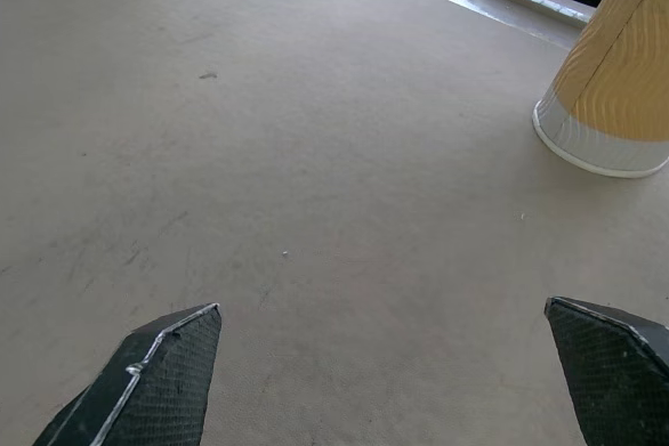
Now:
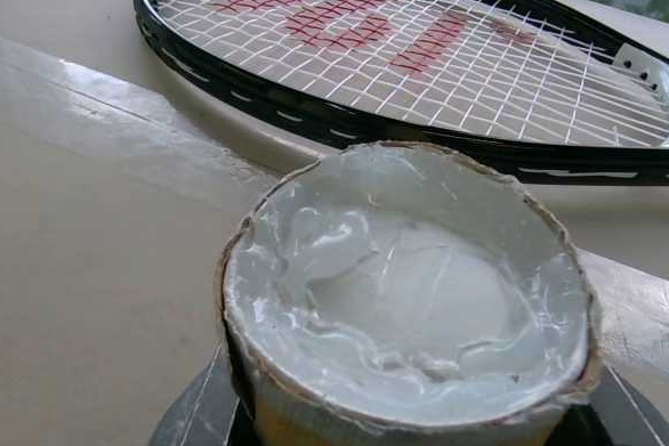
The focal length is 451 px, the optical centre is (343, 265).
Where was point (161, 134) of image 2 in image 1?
out of view
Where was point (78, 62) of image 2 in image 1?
out of view
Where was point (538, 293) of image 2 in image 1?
out of view
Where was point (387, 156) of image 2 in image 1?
out of view
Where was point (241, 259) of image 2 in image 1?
out of view
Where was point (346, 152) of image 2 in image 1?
out of view
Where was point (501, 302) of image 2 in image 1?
out of view
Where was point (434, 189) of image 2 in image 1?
out of view
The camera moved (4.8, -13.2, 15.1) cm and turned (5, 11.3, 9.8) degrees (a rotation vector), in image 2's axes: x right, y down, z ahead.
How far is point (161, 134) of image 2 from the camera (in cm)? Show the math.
Same point in image 1: out of view, so can't triangulate
Estimated depth ~ 18.0 cm
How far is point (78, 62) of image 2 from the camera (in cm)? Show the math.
Same point in image 1: out of view, so can't triangulate
Estimated depth ~ 21.1 cm
